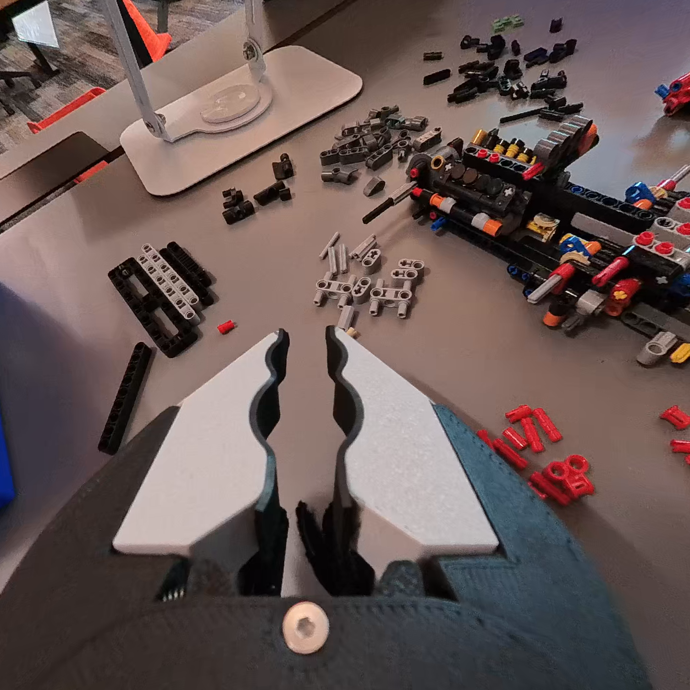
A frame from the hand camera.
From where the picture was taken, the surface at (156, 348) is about 23.0 centimetres away.
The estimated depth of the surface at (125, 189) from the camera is 34.3 centimetres.
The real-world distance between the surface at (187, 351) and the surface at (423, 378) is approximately 14.4 centimetres.
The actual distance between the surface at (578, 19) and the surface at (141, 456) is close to 49.1 centimetres.
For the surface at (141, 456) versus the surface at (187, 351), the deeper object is the surface at (187, 351).
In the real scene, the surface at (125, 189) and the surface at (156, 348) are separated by 20.6 centimetres, point to point.
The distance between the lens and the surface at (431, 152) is 29.9 centimetres.
